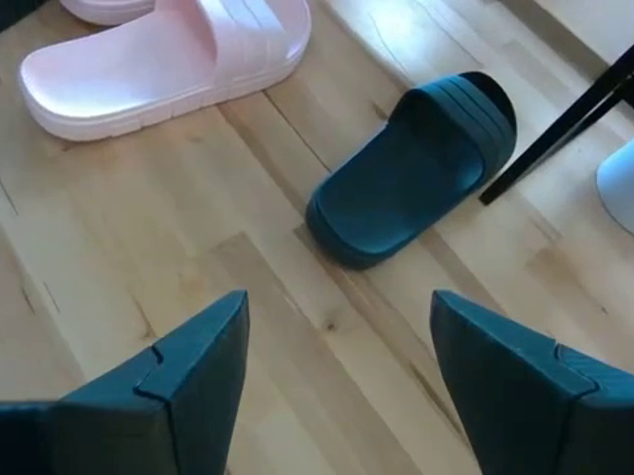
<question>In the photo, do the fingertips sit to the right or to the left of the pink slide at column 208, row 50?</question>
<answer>right</answer>
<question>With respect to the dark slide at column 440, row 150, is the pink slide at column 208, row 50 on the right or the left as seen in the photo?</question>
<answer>left</answer>
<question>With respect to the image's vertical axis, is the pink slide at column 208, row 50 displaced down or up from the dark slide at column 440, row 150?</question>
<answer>up</answer>
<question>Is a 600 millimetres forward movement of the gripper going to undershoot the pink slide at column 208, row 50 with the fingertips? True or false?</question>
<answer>false</answer>
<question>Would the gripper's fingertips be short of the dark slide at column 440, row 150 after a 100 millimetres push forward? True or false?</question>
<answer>true</answer>
